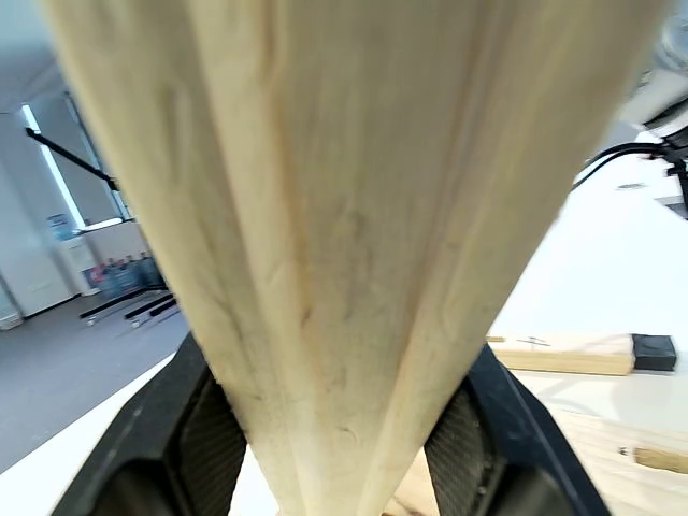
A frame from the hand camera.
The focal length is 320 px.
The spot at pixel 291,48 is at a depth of 3 cm.
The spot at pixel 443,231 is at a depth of 4 cm.
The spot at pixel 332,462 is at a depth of 7 cm.
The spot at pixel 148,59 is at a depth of 3 cm.
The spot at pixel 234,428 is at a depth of 7 cm.
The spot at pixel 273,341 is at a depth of 5 cm.
